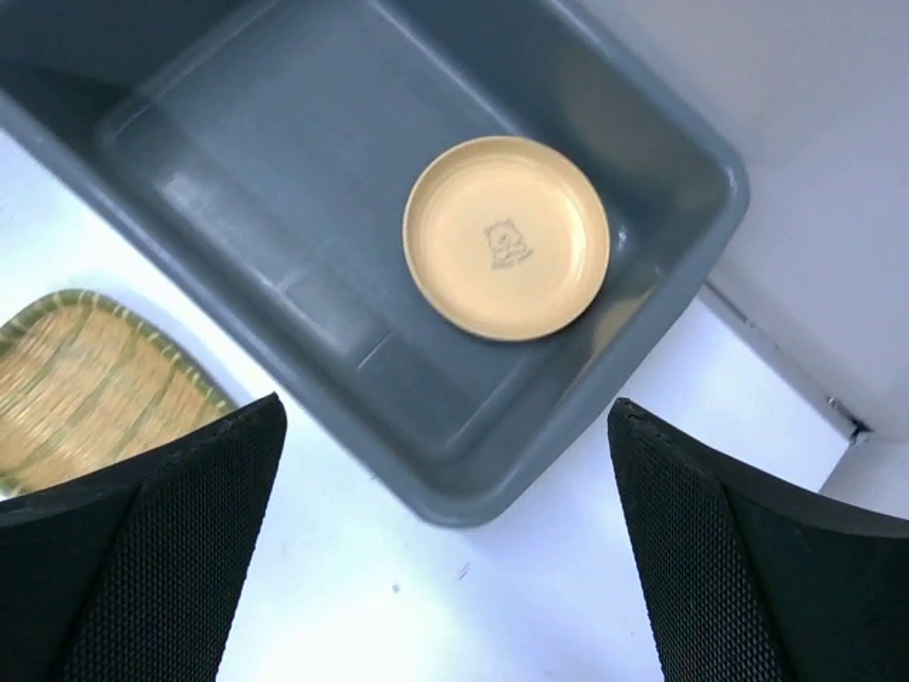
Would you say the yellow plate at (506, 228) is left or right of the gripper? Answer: right
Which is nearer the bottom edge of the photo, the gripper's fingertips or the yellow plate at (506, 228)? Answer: the gripper's fingertips
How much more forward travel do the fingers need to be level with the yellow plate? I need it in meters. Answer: 0.354 m
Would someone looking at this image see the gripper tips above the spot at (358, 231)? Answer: no
